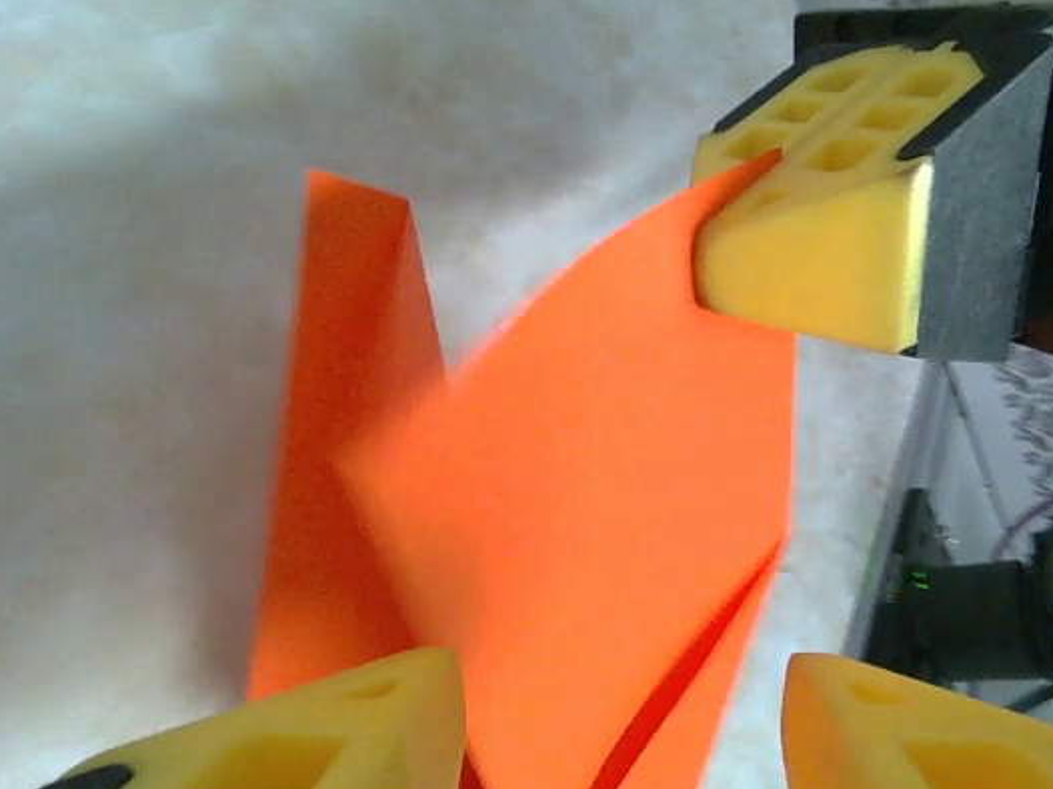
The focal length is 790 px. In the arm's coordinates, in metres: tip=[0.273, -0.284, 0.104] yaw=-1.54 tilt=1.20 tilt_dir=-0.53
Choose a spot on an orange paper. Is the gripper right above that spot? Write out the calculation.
Orange paper: pixel (575, 501)
Where the gripper would land: (224, 718)
Gap right in the picture ≈ 0.007 m
Gap up in the picture ≈ 0.028 m
Picture right, in the arm's axes = (cos(yaw), sin(yaw)) = (cos(-1.54), sin(-1.54)) = (0.031, -1.000)
Picture up, in the arm's axes = (-sin(yaw), cos(yaw)) = (1.000, 0.031)
Move = gap right * picture right + gap up * picture up = 0.007 * (0.031, -1.000) + 0.028 * (1.000, 0.031) = (0.028, -0.006) m
Target = tip + move = (0.273, -0.284) + (0.028, -0.006) = (0.301, -0.290) m
Distance to move = sqrt(0.028^2 + (-0.006)^2) = 0.029 m
Lined up (within 0.02 m)? 0.029 >= 0.02, so no
